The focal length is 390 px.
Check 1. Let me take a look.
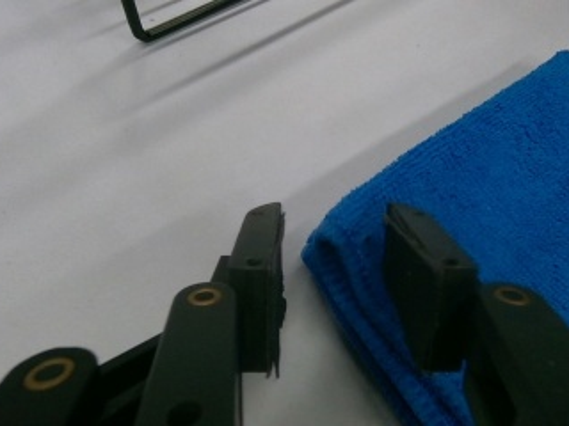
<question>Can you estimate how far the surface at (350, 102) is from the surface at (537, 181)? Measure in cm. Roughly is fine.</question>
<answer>7 centimetres</answer>
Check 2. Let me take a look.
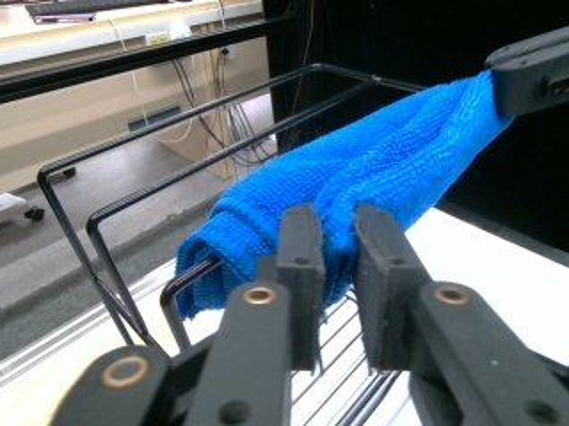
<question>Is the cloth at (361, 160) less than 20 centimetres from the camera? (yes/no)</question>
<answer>Yes</answer>
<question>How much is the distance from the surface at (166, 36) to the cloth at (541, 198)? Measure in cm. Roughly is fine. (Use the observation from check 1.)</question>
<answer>15 centimetres</answer>
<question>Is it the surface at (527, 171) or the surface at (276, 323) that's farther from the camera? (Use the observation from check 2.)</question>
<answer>The surface at (527, 171)</answer>
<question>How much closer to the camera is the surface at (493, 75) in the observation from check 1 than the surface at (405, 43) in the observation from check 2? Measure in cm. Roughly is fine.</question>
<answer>107 centimetres</answer>
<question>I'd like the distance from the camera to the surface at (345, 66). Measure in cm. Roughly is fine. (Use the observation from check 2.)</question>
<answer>141 centimetres</answer>
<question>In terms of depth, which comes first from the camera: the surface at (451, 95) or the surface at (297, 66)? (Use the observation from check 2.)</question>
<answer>The surface at (451, 95)</answer>
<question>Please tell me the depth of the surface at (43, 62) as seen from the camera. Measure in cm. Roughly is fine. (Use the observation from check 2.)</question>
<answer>107 centimetres</answer>
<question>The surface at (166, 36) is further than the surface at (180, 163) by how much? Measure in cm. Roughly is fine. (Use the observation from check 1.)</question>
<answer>2 centimetres</answer>
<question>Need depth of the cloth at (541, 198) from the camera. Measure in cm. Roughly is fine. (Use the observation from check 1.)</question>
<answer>13 centimetres</answer>
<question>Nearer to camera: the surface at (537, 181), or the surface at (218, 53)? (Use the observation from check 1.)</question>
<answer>The surface at (537, 181)</answer>
